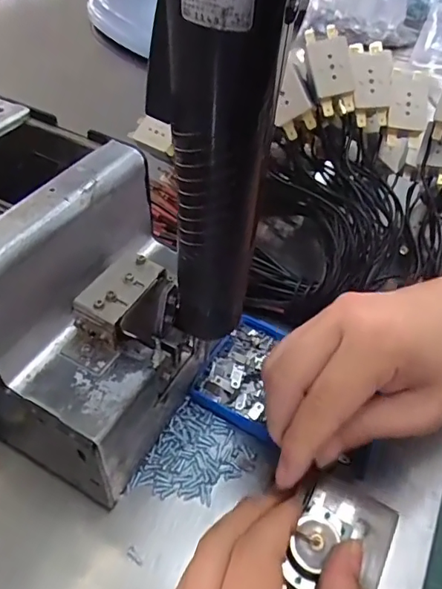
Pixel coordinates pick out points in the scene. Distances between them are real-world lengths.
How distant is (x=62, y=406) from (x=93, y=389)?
0.61 inches

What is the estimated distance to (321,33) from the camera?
0.714 metres

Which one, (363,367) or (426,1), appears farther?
(426,1)

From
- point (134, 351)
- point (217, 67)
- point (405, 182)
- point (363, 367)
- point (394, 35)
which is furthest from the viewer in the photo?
point (394, 35)

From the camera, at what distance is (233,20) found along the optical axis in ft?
0.411

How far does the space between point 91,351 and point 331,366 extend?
11.8 cm

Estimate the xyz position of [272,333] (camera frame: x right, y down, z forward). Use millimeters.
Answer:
(36, 27, 347)

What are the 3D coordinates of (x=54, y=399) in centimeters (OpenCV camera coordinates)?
(-7.7, 4.8, 23.3)

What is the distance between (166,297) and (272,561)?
0.419 ft

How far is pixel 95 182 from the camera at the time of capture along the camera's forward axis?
0.239 metres

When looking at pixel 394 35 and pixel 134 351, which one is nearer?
pixel 134 351

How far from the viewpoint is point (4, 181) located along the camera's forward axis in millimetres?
301

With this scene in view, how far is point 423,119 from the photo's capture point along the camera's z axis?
33.6 cm

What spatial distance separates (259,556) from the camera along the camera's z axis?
21.1 cm

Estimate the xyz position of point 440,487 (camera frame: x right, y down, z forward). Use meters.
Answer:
(0.126, 0.110, 0.293)

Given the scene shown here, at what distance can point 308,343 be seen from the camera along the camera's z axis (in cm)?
24.1

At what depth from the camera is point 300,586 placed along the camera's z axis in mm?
229

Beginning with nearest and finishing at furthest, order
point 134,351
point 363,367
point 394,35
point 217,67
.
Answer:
point 217,67
point 363,367
point 134,351
point 394,35

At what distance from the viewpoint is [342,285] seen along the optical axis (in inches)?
13.80

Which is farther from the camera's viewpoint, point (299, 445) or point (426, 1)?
point (426, 1)

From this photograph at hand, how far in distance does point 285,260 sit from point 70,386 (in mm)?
236

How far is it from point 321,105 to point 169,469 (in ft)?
0.817

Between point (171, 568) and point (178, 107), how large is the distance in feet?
0.777
